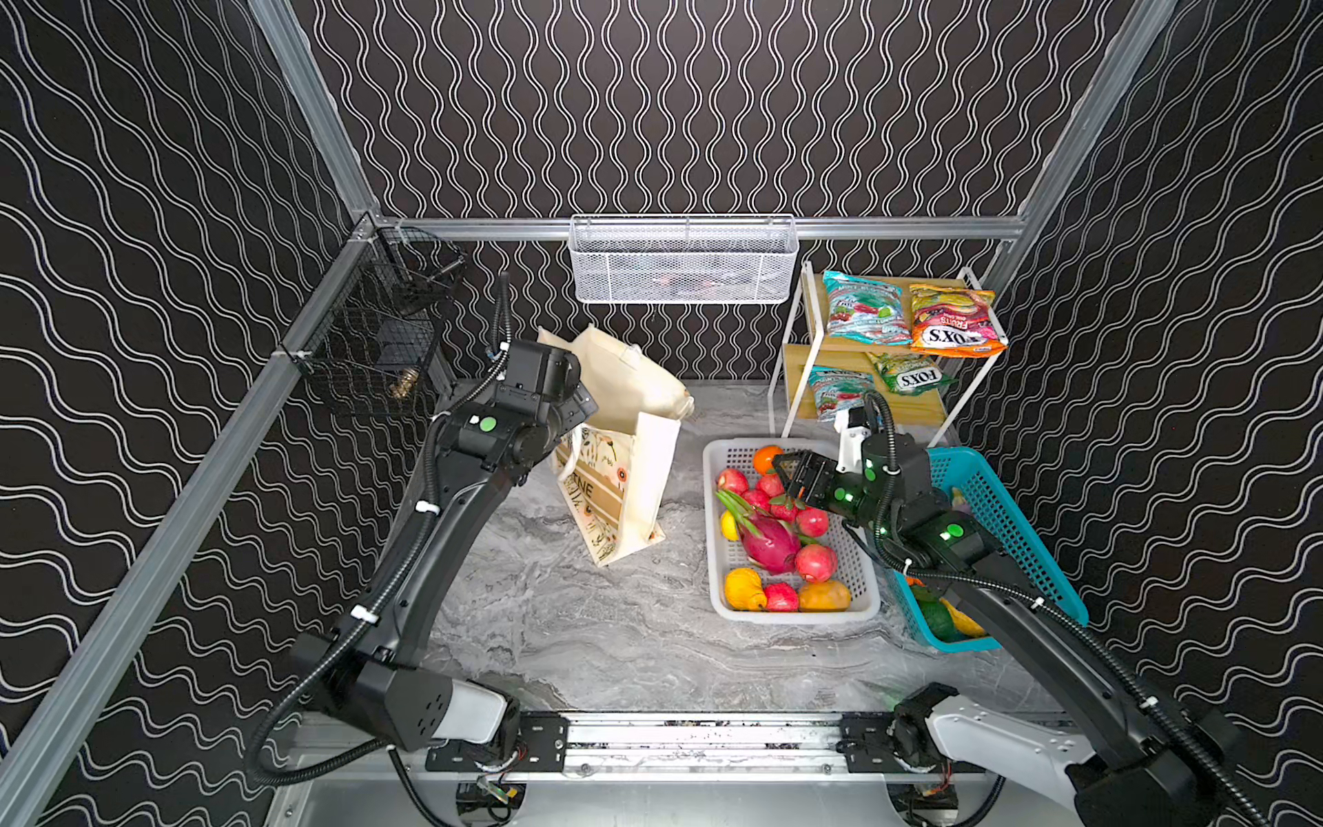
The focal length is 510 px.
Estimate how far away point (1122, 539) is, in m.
0.746
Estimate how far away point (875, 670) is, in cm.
83.4
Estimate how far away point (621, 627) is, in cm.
87.1
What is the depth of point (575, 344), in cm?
91.9
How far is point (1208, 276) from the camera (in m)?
0.621
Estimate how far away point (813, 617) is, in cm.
82.7
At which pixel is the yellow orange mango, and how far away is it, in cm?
(831, 595), 84.3 cm
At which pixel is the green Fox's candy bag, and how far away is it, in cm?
(905, 375), 97.8 cm
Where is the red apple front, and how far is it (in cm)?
(778, 597), 83.3 cm
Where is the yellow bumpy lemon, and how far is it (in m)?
(743, 589), 0.844 m
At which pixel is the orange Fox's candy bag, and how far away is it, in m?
(947, 321), 0.801 m
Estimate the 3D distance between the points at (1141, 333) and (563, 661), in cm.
98.3
